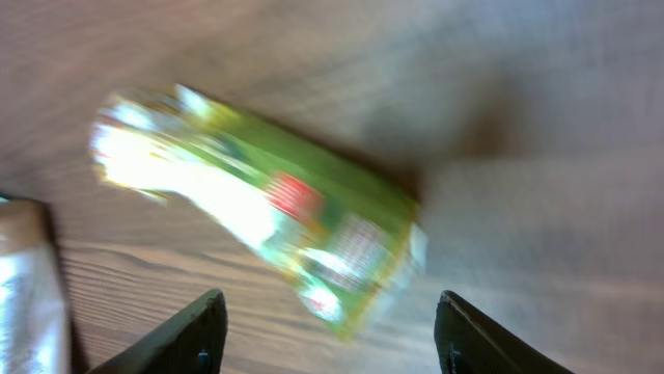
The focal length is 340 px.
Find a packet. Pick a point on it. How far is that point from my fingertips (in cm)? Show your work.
Where the fingertips would meet: pixel (328, 309), depth ≈ 9.5 cm
Packet: pixel (316, 214), depth ≈ 14.1 cm
Forward = object depth - fingertip depth = 14.1 - 9.5 = 4.6 cm
Right of the fingertips ≈ -0.5 cm
Down from the fingertips ≈ -2.3 cm
Total distance = sqrt(forward^2 + right^2 + down^2) = sqrt(4.6^2 + (-0.5)^2 + (-2.3)^2) = 5.2 cm
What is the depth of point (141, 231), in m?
0.209
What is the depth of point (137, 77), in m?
0.176
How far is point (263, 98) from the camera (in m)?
0.153
